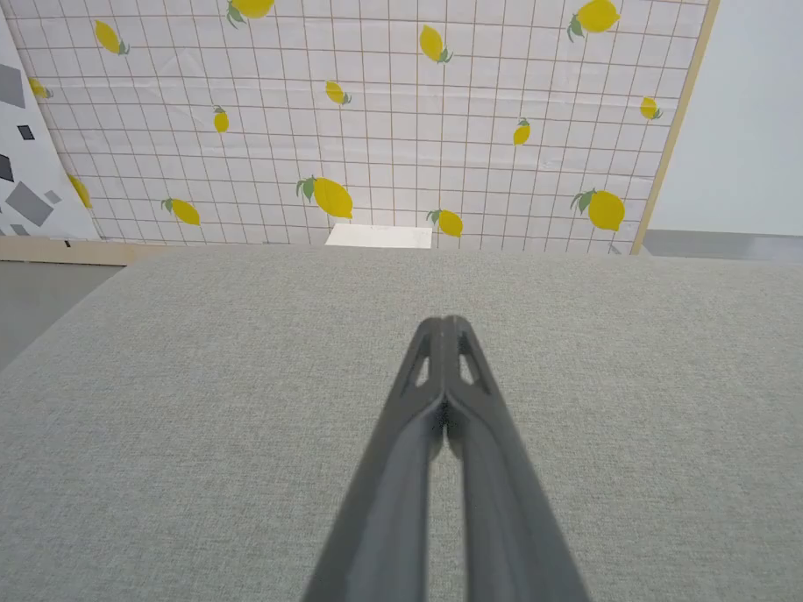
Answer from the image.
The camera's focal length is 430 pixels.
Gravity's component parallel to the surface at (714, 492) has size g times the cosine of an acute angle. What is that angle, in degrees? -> 90 deg
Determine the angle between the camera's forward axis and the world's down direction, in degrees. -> 54 deg
